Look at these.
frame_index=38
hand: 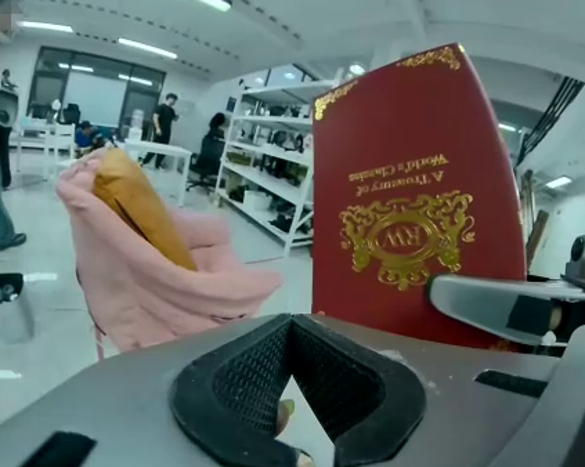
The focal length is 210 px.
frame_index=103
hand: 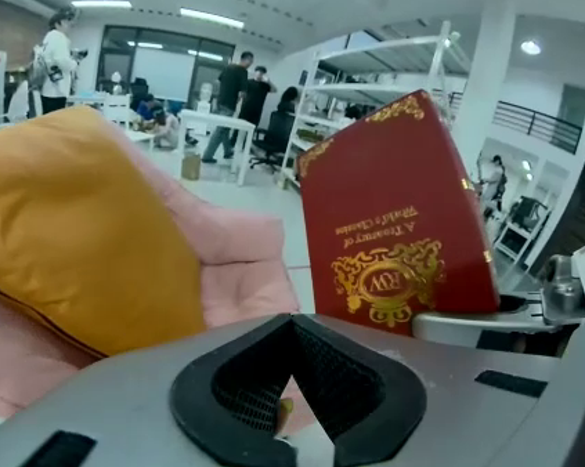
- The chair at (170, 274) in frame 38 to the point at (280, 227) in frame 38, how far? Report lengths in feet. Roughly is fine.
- 6 ft.
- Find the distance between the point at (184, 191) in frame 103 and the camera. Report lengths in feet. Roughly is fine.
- 2 ft.
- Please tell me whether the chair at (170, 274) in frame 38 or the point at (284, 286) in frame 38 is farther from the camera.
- The point at (284, 286) in frame 38.
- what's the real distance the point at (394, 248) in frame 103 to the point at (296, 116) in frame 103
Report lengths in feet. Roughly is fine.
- 10 ft.
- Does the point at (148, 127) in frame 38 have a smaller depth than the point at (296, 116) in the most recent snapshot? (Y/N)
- N.
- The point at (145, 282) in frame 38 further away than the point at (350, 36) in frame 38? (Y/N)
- N.
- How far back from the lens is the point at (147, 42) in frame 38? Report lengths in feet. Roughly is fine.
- 9 ft.
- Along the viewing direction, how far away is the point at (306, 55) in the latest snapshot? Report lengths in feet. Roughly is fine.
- 15 ft.
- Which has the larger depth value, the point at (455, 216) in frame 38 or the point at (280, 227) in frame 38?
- The point at (280, 227) in frame 38.
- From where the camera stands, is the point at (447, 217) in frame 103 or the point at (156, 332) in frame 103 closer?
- The point at (447, 217) in frame 103.
